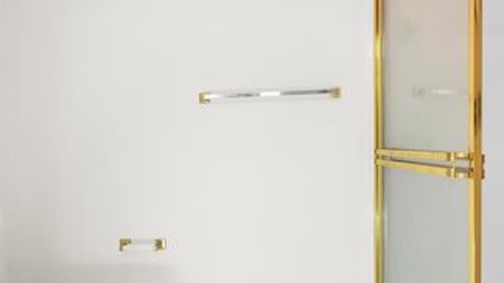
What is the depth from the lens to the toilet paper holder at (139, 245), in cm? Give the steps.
Edges: (117, 245), (166, 244)
Physical span parallel to the image plane ≈ 19.7 cm
Span in the image = √((166 − 117)² + (245 − 244)²) = 49 px
Focal length ≈ 470 px
Depth = focal length × physical span / span in the image = 470 × 19.7 / 49 = 189.0 cm
